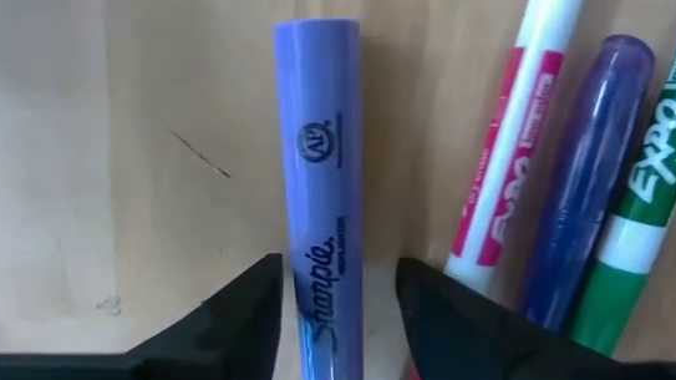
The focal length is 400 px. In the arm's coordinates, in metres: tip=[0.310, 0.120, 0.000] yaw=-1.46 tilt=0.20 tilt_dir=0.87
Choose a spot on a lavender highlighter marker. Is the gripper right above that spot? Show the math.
Lavender highlighter marker: pixel (320, 191)
Going straight down, the gripper lands at: (350, 277)
Offset right in the image ≈ -0.005 m
Offset up in the image ≈ 0.028 m
Image right, in the arm's axes = (cos(yaw), sin(yaw)) = (cos(-1.46), sin(-1.46)) = (0.111, -0.994)
Image up, in the arm's axes = (-sin(yaw), cos(yaw)) = (0.994, 0.111)
Move = offset right * image right + offset up * image up = -0.005 * (0.111, -0.994) + 0.028 * (0.994, 0.111) = (0.027, 0.008) m
Goal = tip + move = (0.310, 0.120) + (0.027, 0.008) = (0.337, 0.128) m
Distance to move = sqrt(0.027^2 + 0.008^2) = 0.028 m
Lined up (within 0.02 m)? 0.028 >= 0.02, so no
